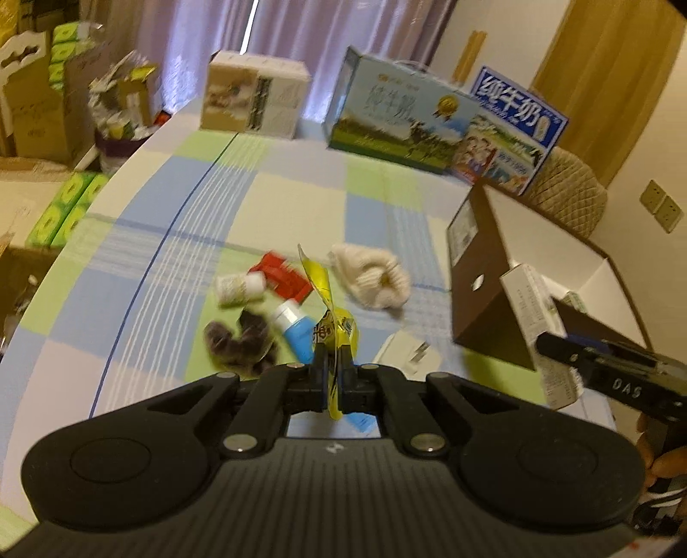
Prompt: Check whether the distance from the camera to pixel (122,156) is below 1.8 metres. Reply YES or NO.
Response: YES

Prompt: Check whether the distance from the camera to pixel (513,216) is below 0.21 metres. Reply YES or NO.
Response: NO

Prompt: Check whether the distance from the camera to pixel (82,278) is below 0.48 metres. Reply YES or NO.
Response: YES

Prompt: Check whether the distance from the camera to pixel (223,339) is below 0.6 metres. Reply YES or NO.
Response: YES

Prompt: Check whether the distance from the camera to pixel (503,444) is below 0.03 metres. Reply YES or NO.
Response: NO

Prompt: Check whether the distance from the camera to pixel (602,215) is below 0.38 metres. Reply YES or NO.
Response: NO

